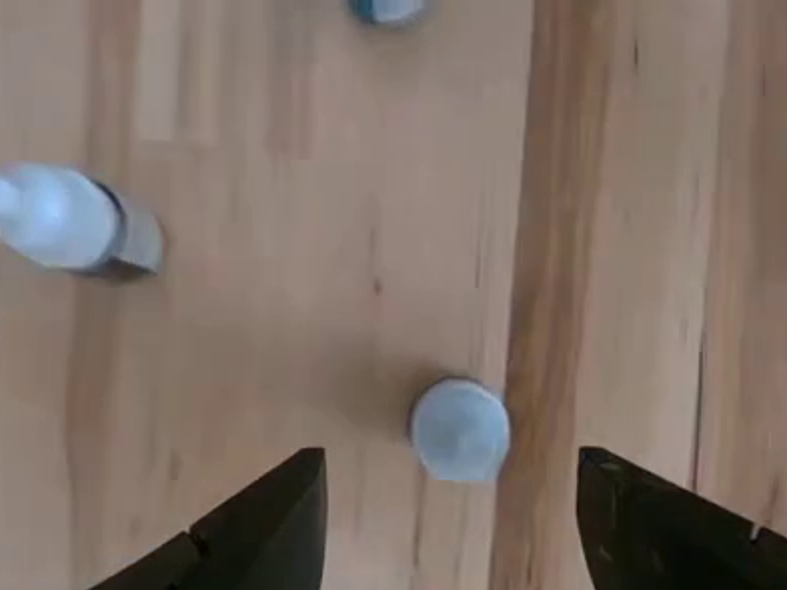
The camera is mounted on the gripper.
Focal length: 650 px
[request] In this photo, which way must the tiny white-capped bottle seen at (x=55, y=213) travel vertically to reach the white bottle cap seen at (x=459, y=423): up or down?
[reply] down
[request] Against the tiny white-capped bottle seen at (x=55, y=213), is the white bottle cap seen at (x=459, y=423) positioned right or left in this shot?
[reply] right
